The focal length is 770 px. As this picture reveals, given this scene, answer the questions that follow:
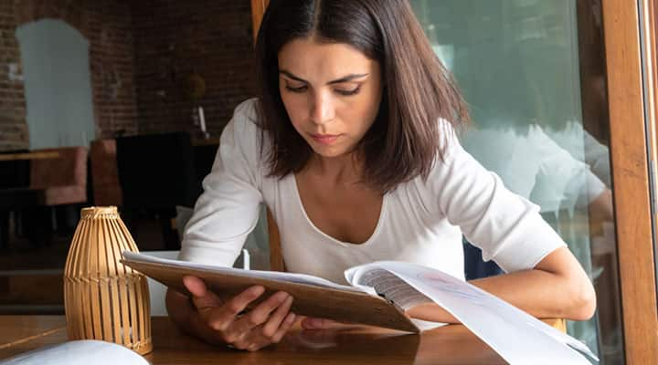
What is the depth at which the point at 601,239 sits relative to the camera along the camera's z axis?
79.4 inches

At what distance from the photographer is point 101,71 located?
8953 mm

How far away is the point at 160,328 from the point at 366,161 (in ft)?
1.37

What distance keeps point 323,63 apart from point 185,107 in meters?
8.29

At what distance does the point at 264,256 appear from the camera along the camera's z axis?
81.9 inches

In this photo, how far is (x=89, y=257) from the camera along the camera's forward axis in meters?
0.84

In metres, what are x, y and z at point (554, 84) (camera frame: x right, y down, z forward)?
(0.60, -0.26, 2.08)

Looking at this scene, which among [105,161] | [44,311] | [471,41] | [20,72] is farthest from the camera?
[20,72]

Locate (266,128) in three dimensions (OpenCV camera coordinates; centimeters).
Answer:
(-11, -9, 133)

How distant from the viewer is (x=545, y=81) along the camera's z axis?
6.85 feet

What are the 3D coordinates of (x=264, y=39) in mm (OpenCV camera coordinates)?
(-101, -225, 1219)

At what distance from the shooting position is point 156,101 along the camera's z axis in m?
9.31

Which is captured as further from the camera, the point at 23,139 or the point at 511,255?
the point at 23,139

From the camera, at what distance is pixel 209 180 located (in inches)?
52.0

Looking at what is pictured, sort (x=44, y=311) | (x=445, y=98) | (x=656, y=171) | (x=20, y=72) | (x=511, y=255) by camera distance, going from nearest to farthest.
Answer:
(x=511, y=255)
(x=445, y=98)
(x=656, y=171)
(x=44, y=311)
(x=20, y=72)

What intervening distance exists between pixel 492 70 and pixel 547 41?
0.54 ft

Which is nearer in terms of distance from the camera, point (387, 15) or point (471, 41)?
point (387, 15)

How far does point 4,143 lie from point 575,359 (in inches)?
301

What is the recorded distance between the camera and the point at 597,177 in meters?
1.99

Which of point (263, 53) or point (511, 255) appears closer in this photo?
point (511, 255)

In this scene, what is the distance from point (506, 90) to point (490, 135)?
130 mm

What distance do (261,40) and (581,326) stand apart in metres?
1.38

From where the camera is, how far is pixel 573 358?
0.73m
